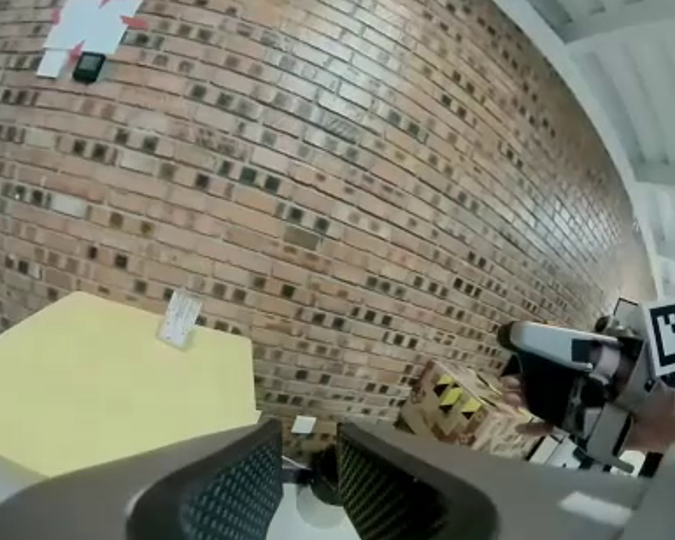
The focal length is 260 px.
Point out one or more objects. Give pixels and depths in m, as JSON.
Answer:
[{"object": "card holder", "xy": [179, 321], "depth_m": 0.613}]

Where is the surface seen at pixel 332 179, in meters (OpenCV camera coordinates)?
(-0.013, -0.286, 0.824)

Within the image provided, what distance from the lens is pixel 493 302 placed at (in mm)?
1202

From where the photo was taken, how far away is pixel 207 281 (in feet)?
2.496

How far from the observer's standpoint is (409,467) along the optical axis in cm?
6.1

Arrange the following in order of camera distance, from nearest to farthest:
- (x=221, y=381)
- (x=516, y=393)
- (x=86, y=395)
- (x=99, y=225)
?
(x=516, y=393)
(x=86, y=395)
(x=221, y=381)
(x=99, y=225)

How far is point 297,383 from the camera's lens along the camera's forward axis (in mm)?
946

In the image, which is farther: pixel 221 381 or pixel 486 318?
pixel 486 318

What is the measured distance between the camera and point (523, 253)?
120.2 cm

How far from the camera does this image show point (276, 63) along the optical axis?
0.689 m

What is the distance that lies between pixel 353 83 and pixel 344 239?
0.511m

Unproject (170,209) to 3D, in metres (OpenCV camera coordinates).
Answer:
(-0.481, -0.189, 0.682)

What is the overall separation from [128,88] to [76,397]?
82.1 cm

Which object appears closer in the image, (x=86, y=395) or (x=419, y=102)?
(x=86, y=395)

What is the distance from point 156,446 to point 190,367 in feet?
0.843

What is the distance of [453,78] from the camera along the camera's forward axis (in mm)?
881

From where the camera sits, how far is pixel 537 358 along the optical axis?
212 mm

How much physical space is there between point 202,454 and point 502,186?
1325 mm
